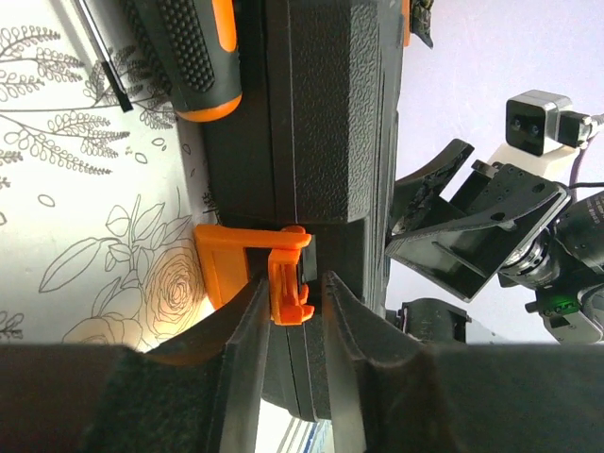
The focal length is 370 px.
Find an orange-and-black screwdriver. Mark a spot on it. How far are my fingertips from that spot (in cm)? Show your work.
Where the fingertips would meet: at (295, 277), depth ≈ 14.9 cm
Orange-and-black screwdriver: at (185, 37), depth ≈ 9.8 cm
Ahead = object depth − fingertip depth = 9.8 − 14.9 = -5.1 cm
Right of the fingertips ≈ -2.8 cm
Down from the fingertips ≈ -7.1 cm
Distance = √(ahead² + right² + down²) = √((-5.1)² + (-2.8)² + (-7.1)²) = 9.2 cm
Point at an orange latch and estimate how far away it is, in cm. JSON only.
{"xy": [221, 244], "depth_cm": 14.6}
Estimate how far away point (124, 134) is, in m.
0.110
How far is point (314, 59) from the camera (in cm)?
11.7
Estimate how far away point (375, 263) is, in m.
0.177
